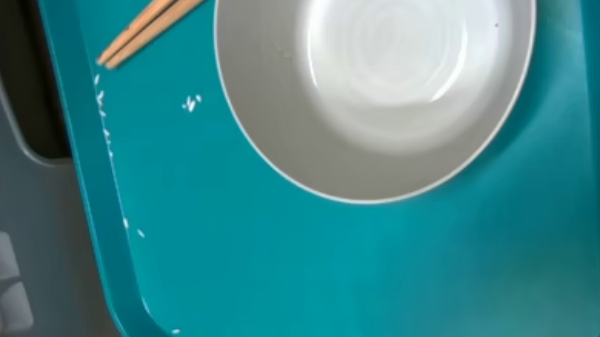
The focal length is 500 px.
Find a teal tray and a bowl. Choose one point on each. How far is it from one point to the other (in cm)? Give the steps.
Teal tray: at (490, 271), depth ≈ 21.5 cm
Bowl: at (376, 11), depth ≈ 21.2 cm
Offset in the image plane ≈ 12.2 cm
Depth offset = 21.5 - 21.2 = 0.3 cm
Total distance = √(offset in the image plane² + depth offset²) = √(12.2² + 0.3²) = 12.2 cm
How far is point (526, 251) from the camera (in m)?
0.207
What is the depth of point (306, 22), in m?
0.222
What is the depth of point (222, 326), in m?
0.295
